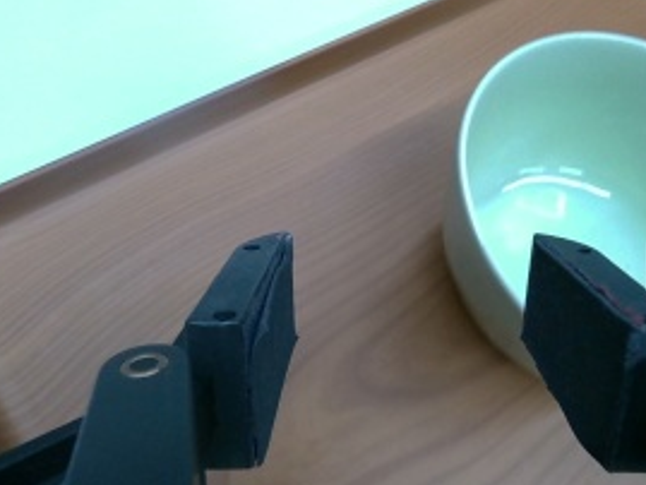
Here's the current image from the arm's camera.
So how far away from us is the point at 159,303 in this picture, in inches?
Estimated at 7.0 in.

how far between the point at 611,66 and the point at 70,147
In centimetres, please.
Somewhere around 19.6 cm.

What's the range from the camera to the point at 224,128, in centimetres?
Approximately 20.9 cm.

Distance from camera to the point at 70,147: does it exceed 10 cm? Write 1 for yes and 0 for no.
1

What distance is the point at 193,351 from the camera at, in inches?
The point at 193,351 sits about 2.9 in away.

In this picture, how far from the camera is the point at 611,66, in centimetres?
That's 17.5 cm.

